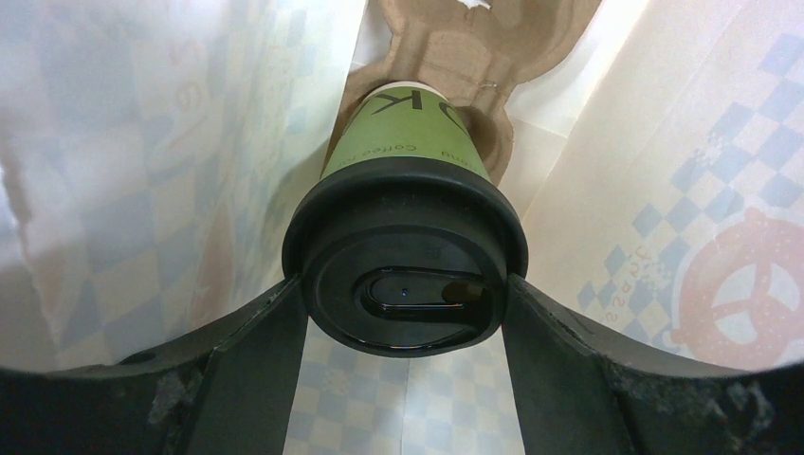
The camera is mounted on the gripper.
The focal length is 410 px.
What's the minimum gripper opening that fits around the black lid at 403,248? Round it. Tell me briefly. 9 cm, roughly.
